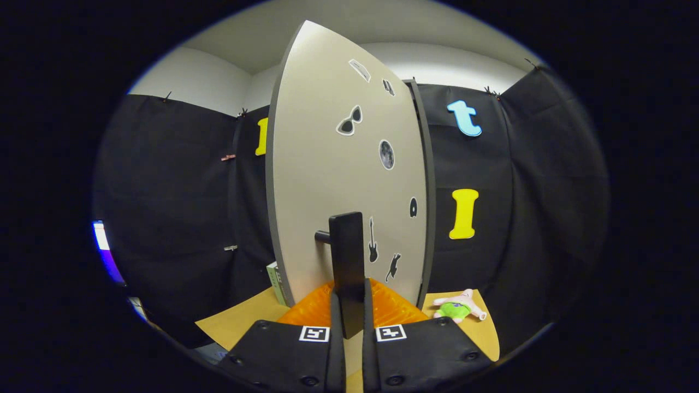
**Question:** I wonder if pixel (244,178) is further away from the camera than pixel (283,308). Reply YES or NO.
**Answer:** YES

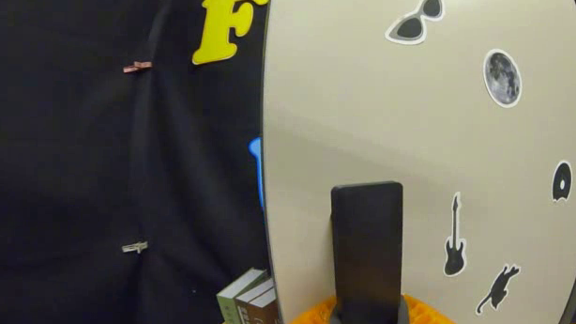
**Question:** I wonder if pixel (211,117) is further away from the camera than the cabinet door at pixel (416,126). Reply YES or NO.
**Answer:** YES

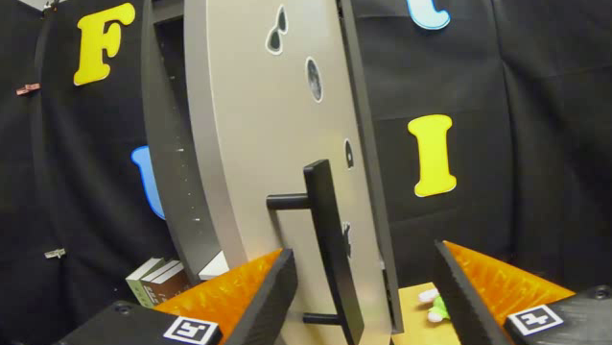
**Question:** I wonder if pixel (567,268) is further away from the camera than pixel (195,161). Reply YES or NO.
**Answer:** YES

